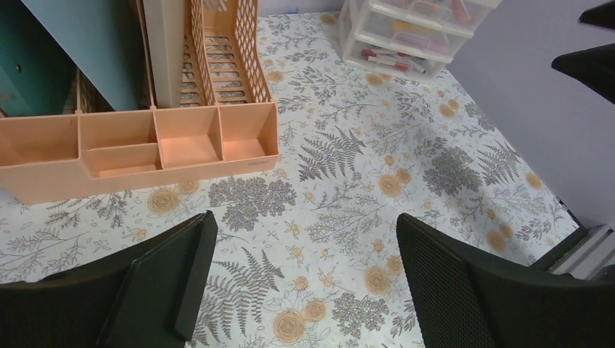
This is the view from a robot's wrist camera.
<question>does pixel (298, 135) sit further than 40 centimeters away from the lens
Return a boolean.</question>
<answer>true</answer>
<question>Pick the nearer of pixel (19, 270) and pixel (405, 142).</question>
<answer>pixel (19, 270)</answer>
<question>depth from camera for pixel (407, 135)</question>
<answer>63.1 centimeters</answer>
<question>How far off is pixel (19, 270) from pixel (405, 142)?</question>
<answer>61.0 centimeters</answer>
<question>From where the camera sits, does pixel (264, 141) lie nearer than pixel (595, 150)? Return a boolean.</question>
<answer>true</answer>
